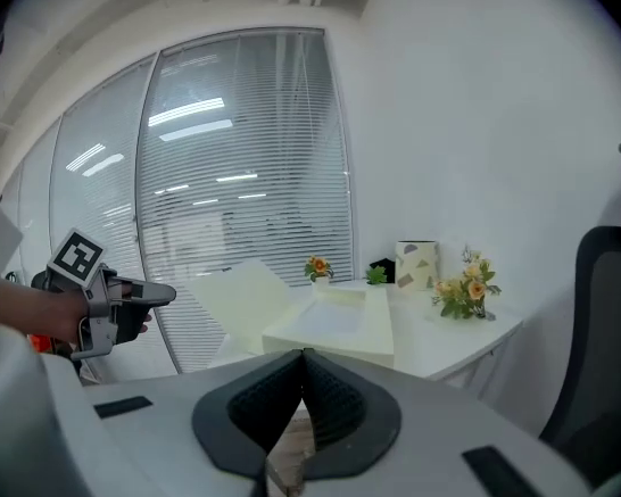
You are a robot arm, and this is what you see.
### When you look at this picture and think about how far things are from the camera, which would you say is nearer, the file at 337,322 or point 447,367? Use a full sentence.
Between the file at 337,322 and point 447,367, the one closer to the camera is point 447,367.

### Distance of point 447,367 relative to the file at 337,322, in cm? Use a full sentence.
The file at 337,322 and point 447,367 sit about 26.1 centimetres from each other.

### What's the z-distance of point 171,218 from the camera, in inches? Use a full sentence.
From the viewpoint of this photo, point 171,218 is 26.5 inches away.

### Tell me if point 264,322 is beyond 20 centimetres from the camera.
yes

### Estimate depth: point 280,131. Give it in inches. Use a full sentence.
The camera is separated from point 280,131 by 29.1 inches.

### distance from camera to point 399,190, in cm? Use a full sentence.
Point 399,190 lies at roughly 79.0 centimetres from the camera.

